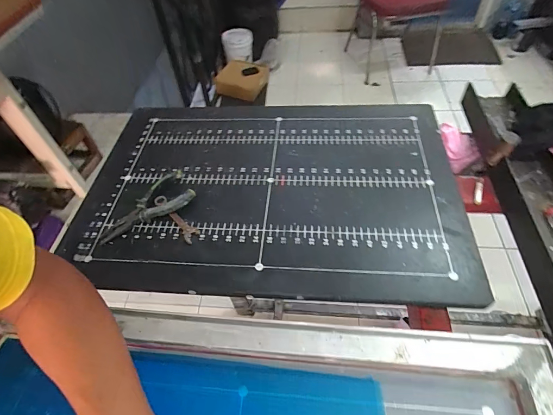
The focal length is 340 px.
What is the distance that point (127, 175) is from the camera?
601mm

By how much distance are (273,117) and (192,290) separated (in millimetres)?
376

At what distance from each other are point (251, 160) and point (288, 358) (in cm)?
33.6

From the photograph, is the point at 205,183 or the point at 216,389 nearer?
the point at 216,389

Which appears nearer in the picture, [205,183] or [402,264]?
[402,264]

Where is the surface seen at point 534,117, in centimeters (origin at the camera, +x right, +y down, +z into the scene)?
(40.2, -14.0, 52.6)

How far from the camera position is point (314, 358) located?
0.38m

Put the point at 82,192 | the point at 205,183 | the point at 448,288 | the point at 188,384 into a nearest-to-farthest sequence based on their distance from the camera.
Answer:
the point at 188,384, the point at 448,288, the point at 205,183, the point at 82,192

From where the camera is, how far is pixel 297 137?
24.59 inches

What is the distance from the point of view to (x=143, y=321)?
398 millimetres

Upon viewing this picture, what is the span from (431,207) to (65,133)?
1.91 meters

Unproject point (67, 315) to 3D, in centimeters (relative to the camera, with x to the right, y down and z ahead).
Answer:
(-21.3, 10.9, 34.2)

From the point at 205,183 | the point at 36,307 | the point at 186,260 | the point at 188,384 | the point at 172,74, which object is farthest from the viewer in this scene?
the point at 172,74

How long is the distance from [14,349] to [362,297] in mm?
438

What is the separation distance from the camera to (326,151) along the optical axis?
594 millimetres

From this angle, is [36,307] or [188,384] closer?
[36,307]

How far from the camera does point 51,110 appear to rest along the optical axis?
5.598 feet

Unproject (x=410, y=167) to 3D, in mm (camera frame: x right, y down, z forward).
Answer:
(218, -65, 550)

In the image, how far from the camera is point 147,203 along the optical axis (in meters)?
0.53

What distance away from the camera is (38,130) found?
4.250ft

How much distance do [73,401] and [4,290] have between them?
4.78 inches

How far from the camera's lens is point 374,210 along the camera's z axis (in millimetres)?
503

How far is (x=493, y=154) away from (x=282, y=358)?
1.428 feet
